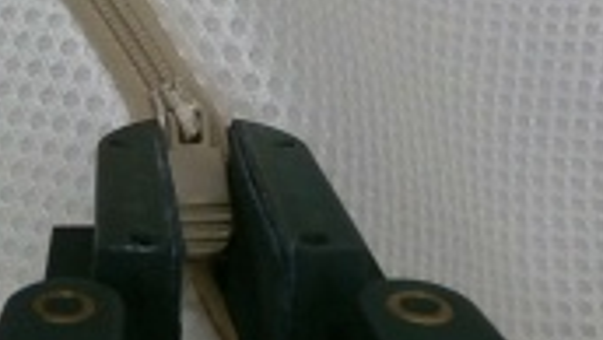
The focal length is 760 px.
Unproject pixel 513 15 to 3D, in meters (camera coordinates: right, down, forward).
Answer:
(0.043, -0.033, 0.174)

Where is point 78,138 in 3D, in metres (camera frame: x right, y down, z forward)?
(-0.033, -0.005, 0.111)

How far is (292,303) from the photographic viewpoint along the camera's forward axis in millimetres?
78

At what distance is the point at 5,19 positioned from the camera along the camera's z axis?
0.375ft

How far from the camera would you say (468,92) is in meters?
0.162

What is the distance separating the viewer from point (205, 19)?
11.7 centimetres

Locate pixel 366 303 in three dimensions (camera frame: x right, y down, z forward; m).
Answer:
(0.006, 0.012, 0.074)

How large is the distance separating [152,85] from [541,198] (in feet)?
0.263

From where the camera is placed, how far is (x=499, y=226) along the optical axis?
0.494 ft

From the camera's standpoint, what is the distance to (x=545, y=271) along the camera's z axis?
0.148 metres

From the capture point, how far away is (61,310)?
68 mm

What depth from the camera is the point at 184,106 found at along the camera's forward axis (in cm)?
11.1

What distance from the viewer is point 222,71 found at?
0.116 metres
